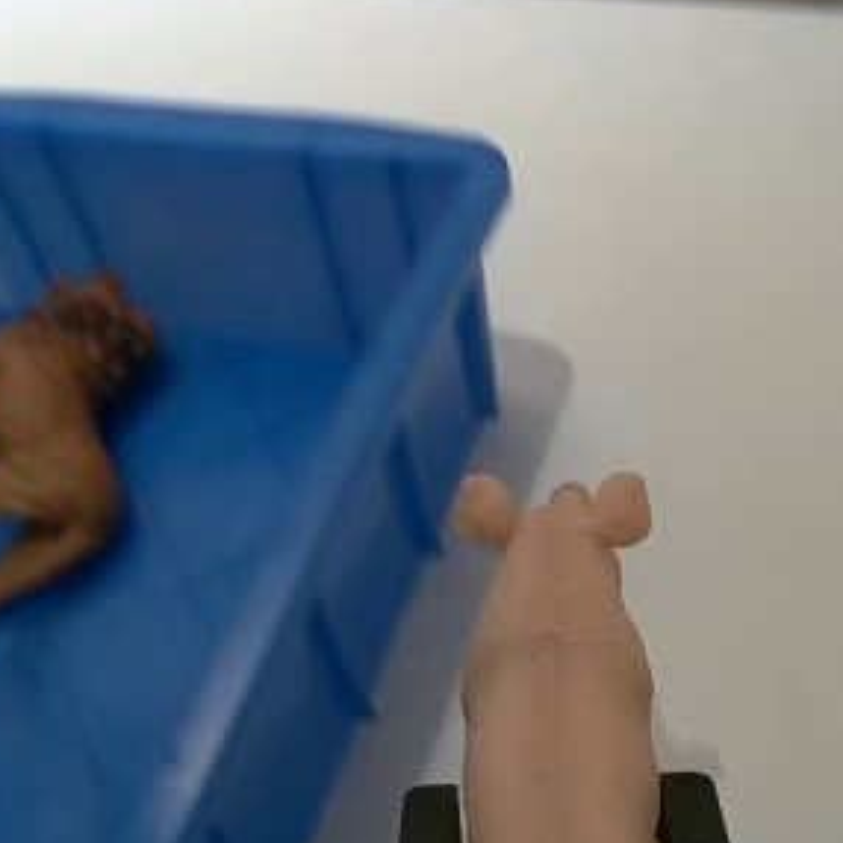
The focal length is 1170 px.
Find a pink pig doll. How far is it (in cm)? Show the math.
Position in the image: (561, 753)
Opposite edges: (464, 769), (658, 764)
Apparent size = √((658 - 464)² + (769 - 764)²) = 194 px
Actual size ≈ 2.7 cm
Distance from the camera = focal length × actual size / apparent size = 1170 × 2.7 / 194 = 16.3 cm
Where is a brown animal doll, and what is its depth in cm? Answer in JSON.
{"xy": [33, 440], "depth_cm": 28.3}
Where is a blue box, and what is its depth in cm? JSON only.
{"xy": [337, 573], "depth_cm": 22.6}
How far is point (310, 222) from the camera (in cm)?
29.4
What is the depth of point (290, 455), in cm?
30.9
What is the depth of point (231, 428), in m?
0.316
